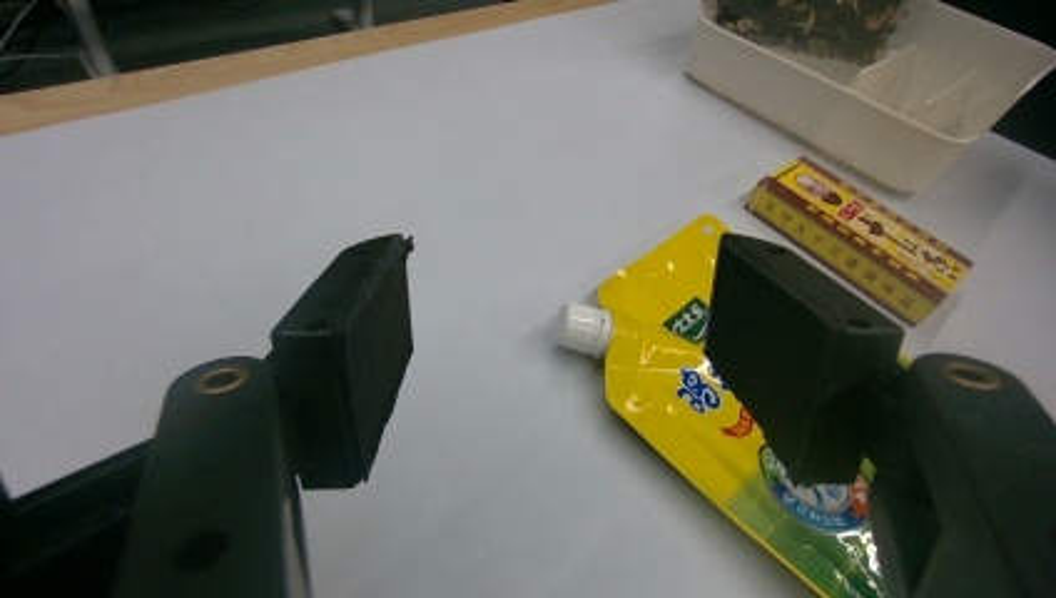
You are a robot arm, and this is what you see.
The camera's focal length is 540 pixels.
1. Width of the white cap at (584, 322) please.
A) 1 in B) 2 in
A)
